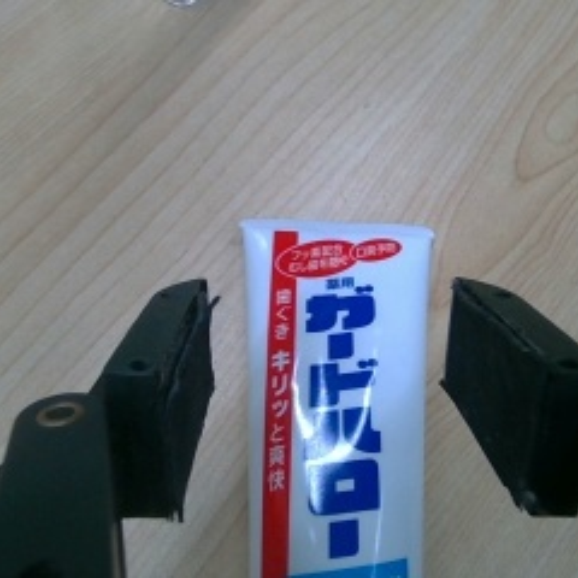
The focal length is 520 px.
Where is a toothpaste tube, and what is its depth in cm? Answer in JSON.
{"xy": [340, 398], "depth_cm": 13.8}
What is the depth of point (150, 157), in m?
0.184
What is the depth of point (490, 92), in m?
0.190
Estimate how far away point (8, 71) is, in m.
0.194
